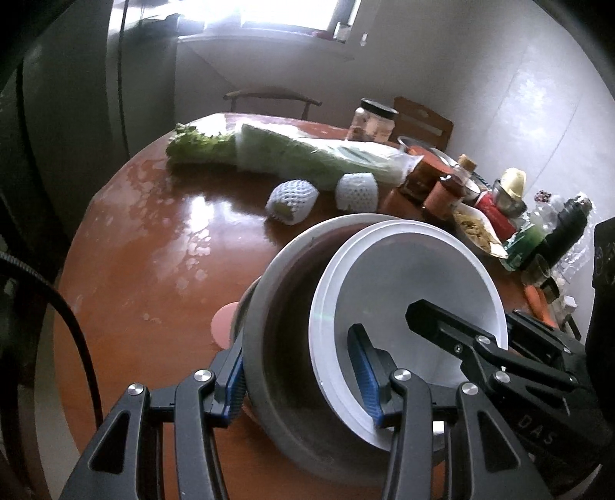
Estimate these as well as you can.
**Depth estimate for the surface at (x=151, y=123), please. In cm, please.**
70.4

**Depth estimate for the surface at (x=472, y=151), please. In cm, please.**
91.6

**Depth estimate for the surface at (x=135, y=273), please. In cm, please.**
21.3

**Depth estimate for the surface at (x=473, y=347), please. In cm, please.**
8.2

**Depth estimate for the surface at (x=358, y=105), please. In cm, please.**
109.6

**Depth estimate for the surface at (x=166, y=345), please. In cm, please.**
18.2

